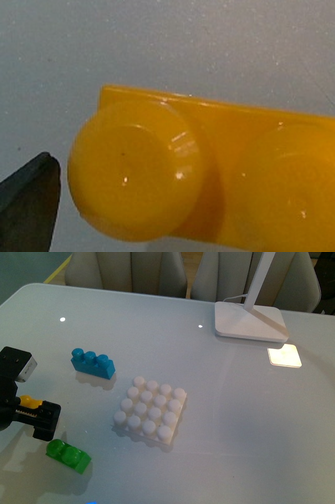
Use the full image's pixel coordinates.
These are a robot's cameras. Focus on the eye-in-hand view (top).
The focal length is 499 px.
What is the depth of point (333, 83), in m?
0.145
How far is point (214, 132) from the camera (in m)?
0.103
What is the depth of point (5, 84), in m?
0.158
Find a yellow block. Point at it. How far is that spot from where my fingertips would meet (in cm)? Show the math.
Where the fingertips would meet: at (259, 174), depth ≈ 10.2 cm
Yellow block: at (223, 181), depth ≈ 10.0 cm
Ahead = object depth - fingertip depth = 10.0 - 10.2 = -0.2 cm
Right of the fingertips ≈ -0.7 cm
Down from the fingertips ≈ 0.1 cm
Total distance = √(ahead² + right² + down²) = √((-0.2)² + (-0.7)² + 0.1²) = 0.7 cm
